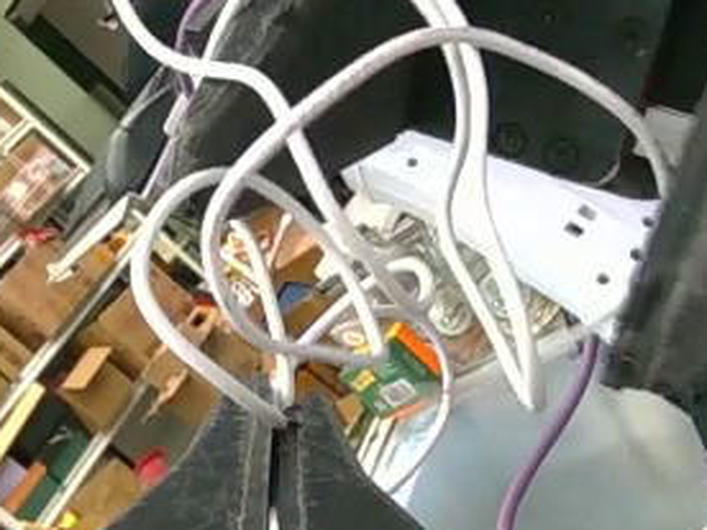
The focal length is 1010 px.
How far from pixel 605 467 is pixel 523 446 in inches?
4.22

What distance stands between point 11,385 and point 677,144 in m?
3.845

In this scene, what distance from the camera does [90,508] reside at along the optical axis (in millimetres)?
3271

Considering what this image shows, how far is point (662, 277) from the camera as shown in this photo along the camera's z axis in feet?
0.348

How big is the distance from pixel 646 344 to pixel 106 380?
3832 millimetres

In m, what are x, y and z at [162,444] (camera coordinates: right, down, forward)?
(-0.670, 0.628, 3.474)

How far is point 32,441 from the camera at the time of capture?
3689mm

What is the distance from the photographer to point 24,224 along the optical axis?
13.420ft

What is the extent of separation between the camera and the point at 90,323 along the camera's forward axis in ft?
12.948

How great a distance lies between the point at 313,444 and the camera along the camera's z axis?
11.3cm

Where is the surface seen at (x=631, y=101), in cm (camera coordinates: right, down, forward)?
(4.6, -2.7, 17.0)

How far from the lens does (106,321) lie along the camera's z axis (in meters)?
3.867

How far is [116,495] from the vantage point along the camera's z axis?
129.38 inches

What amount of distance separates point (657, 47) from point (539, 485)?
0.605 meters

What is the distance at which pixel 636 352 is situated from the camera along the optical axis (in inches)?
4.16

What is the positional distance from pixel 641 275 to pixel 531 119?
7.6 centimetres

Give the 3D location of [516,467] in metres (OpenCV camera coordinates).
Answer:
(0.123, 0.154, 0.771)
